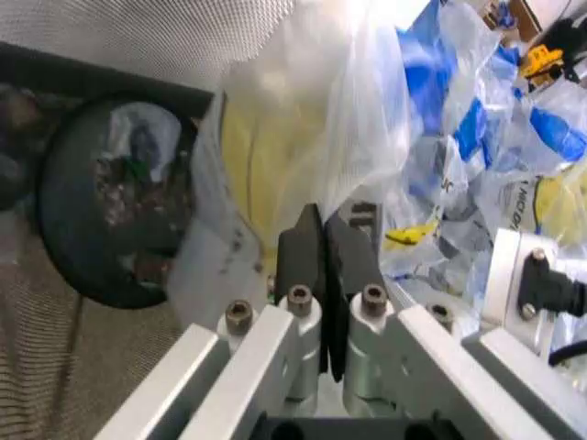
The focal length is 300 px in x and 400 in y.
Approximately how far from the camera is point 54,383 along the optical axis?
0.323 metres

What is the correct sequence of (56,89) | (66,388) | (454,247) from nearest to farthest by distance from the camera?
(66,388) → (56,89) → (454,247)

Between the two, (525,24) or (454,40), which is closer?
(454,40)

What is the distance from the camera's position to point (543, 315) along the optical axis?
135 millimetres

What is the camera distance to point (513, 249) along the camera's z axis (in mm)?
148

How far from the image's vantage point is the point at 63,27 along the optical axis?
371 millimetres

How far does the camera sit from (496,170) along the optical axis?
75.8 centimetres

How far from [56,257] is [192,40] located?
288 millimetres

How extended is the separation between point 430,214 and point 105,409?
1.912ft

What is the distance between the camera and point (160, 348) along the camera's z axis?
39.6 cm

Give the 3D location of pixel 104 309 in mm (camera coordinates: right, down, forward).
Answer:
(-240, 82, 375)

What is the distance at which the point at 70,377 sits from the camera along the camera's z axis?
0.333 meters

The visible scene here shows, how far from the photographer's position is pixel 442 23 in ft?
2.235

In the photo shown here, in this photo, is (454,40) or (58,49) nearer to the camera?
(58,49)

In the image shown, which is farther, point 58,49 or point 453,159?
point 453,159

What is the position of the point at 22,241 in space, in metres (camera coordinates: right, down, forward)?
(-0.315, 0.016, 0.342)

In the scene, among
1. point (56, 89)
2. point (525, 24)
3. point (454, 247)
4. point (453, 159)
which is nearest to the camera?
point (56, 89)

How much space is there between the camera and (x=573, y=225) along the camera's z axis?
22.11 inches

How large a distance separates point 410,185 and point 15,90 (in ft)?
2.286

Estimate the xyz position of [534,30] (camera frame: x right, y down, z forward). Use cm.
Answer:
(218.8, -131.5, 268.5)

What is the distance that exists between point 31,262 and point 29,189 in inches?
2.71

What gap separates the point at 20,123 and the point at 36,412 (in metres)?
0.271

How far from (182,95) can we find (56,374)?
0.353m
